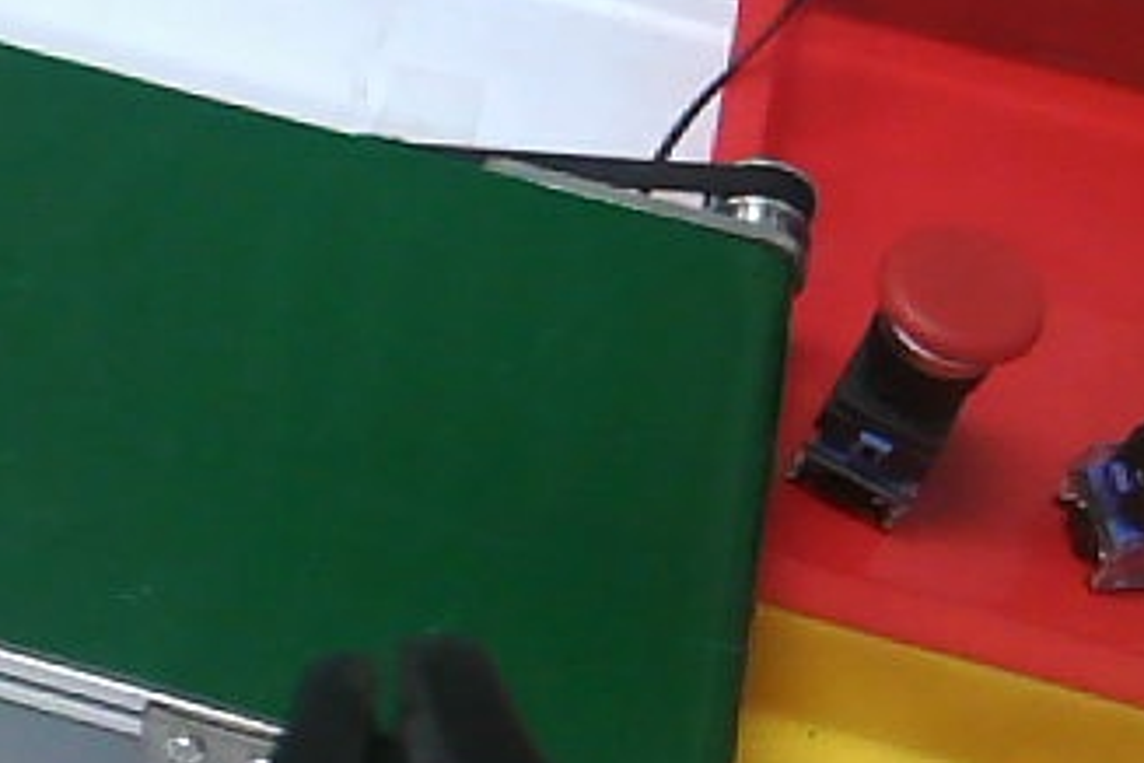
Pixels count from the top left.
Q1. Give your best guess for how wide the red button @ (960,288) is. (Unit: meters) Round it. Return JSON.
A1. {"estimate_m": 0.04}

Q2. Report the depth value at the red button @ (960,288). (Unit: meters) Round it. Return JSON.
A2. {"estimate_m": 0.39}

